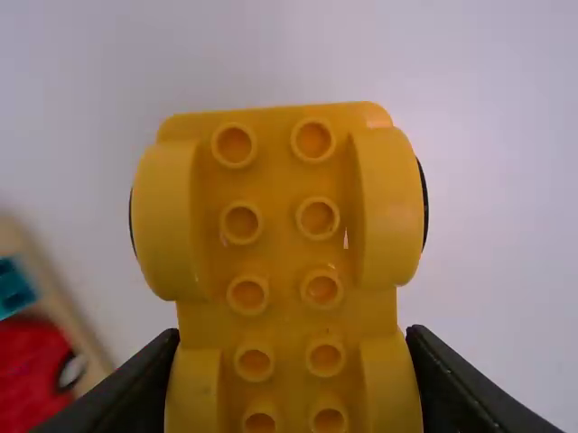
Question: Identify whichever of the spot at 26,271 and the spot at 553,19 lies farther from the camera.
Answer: The spot at 26,271

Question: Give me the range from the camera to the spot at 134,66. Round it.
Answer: About 19cm

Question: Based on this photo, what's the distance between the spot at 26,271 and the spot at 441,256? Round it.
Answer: About 24cm

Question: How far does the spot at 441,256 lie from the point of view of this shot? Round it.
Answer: About 20cm

